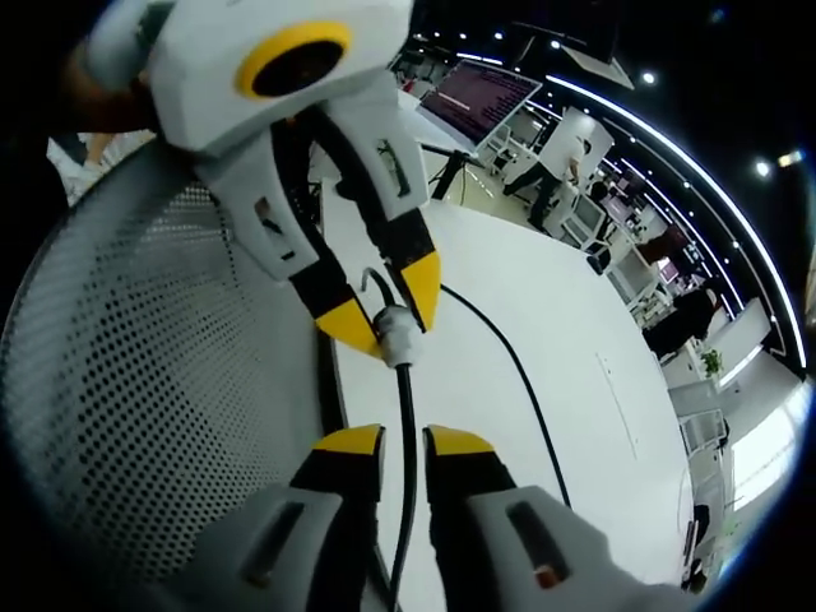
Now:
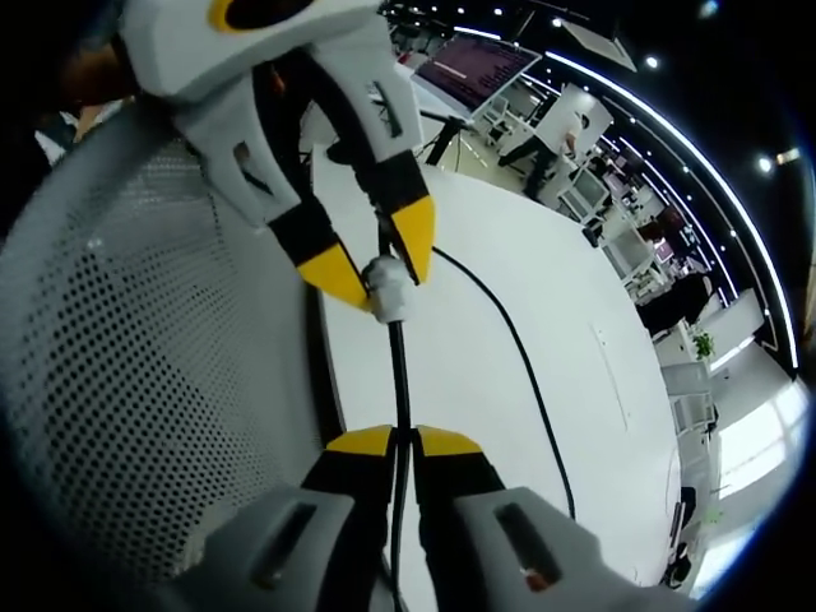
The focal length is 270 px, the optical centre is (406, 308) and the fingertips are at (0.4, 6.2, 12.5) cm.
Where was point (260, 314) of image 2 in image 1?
[273, 344]
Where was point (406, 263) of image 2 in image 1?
[413, 312]
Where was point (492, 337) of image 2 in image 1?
[495, 368]
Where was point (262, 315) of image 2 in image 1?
[275, 345]
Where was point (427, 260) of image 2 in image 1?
[433, 310]
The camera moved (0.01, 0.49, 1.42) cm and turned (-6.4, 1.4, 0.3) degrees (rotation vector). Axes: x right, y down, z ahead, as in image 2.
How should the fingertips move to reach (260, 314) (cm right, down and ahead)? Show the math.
In image 1: (273, 344)
Lens distortion: small
Corrected for the turn = (273, 344) rotated by (6.4, -1.4, -0.3) degrees = (266, 315)
Disparity in x = 266 - 260 = 6 px, too small to triangulate
Depth ≈ 24.4 cm
Right of the camera ≈ -14.8 cm
Down from the camera ≈ 0.6 cm
From the fingertips = (right, down, depth) - fingertips = (-14.8, 0.6, 24.4) - (0.4, 6.2, 12.5) = (-15.2, -5.6, 11.9) cm
If I closed now, would that point be between the fingertips? no
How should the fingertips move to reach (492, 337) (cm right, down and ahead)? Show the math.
In image 1: (495, 368)
Lens distortion: small
Corrected for the turn = (495, 368) rotated by (6.4, -1.4, -0.3) degrees = (486, 336)
Disparity in x = 486 - 492 = -6 px, too small to triangulate
Depth ≈ 36.2 cm
Right of the camera ≈ 12.0 cm
Down from the camera ≈ 4.1 cm
From the fingertips = (right, down, depth) - fingertips = (12.0, 4.1, 36.2) - (0.4, 6.2, 12.5) = (11.6, -2.1, 23.7) cm
If I closed now, would that point be between the fingertips? no
